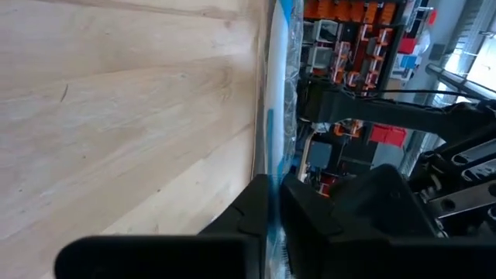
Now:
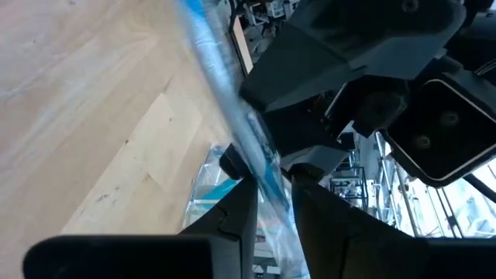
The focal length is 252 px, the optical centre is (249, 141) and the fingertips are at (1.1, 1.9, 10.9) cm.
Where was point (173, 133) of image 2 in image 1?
[193, 195]
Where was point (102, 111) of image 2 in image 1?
[157, 160]
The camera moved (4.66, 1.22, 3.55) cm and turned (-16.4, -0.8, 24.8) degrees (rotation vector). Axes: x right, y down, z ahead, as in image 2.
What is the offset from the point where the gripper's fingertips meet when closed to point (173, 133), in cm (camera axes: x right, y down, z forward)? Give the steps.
In image 1: (193, 195)
Lens distortion: small
Corrected for the turn = (193, 195) rotated by (16.4, 0.8, -24.8) degrees = (210, 141)
Disparity in x = 210 - 173 = 37 px
Pixels from centre = 210 - 249 = -39 px
Depth = (focal length * move right - pixels from centre * move ahead) / disparity = (252 * 4.66 - (-39) * 3.55) / 37 = (1174.32 - (-138.45)) / 37 = 1312.77 / 37 = 35.5 cm
Right of the camera = (x - centre x) * depth / focal length = (173 - 249) * 35.5 / 252 = -10.7 cm
Down from the camera = (y - centre y) * depth / focal length = (133 - 141) * 35.5 / 252 = -1.1 cm
From the fingertips = (right, down, depth) - fingertips = (-10.7, -1.1, 35.5) - (1.1, 1.9, 10.9) = (-11.8, -3.0, 24.6) cm
Would the fingertips close on that exact spot? no
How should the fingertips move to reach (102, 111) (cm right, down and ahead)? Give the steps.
In image 1: (157, 160)
Lens distortion: small
Corrected for the turn = (157, 160) rotated by (16.4, 0.8, -24.8) degrees = (162, 126)
Disparity in x = 162 - 102 = 60 px
Pixels from centre = 162 - 249 = -87 px
Depth = (focal length * move right - pixels from centre * move ahead) / disparity = (252 * 4.66 - (-87) * 3.55) / 60 = (1174.32 - (-308.85)) / 60 = 1483.17 / 60 = 24.7 cm
Right of the camera = (x - centre x) * depth / focal length = (102 - 249) * 24.7 / 252 = -14.4 cm
Down from the camera = (y - centre y) * depth / focal length = (111 - 141) * 24.7 / 252 = -2.9 cm
From the fingertips = (right, down, depth) - fingertips = (-14.4, -2.9, 24.7) - (1.1, 1.9, 10.9) = (-15.5, -4.8, 13.8) cm
Would the fingertips close on that exact spot? no
